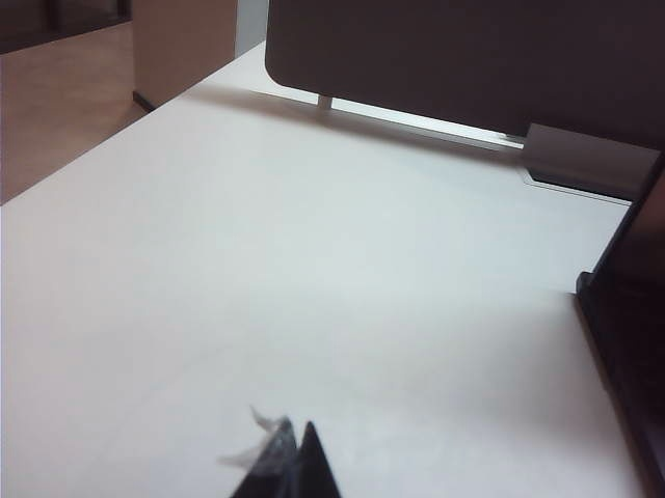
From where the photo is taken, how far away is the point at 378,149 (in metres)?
0.659

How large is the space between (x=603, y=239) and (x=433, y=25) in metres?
0.368

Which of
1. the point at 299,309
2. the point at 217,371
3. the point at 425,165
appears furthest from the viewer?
the point at 425,165

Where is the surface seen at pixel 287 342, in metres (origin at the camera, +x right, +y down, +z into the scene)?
(-0.036, 0.062, 0.314)

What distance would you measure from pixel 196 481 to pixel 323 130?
0.544m

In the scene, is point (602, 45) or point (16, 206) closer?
point (16, 206)

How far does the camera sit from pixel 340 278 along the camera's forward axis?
1.267ft

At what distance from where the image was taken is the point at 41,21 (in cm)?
284.6

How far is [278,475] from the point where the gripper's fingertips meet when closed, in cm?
1.4

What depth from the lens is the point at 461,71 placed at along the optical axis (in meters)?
0.689

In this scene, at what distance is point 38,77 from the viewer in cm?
250.7

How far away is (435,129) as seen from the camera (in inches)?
30.86

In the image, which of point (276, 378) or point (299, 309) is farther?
point (299, 309)

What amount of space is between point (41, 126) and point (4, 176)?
48.5 cm

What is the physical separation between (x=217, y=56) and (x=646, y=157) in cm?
166.8

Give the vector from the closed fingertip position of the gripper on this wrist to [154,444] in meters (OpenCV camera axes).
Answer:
(-0.085, 0.060, 0.144)

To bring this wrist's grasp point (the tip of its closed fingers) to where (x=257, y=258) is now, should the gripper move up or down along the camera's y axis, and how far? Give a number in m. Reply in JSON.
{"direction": "up", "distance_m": 0.031}

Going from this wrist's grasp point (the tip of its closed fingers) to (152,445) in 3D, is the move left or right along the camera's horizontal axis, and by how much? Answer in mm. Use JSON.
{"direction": "left", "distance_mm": 86}

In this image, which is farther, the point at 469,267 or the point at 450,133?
the point at 450,133

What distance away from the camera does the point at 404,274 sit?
1.341ft

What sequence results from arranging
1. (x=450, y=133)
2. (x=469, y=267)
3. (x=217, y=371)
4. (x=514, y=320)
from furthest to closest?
(x=450, y=133) → (x=469, y=267) → (x=514, y=320) → (x=217, y=371)

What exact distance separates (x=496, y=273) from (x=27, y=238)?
39.0 cm

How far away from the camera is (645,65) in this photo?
2.135 ft

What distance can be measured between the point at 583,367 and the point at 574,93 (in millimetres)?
486

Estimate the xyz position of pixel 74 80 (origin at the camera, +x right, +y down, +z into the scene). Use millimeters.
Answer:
(-1438, -917, 2552)

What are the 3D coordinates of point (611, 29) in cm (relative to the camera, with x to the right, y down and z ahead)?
(36.2, -29.7, 63.4)

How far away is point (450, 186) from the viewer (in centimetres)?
59.1
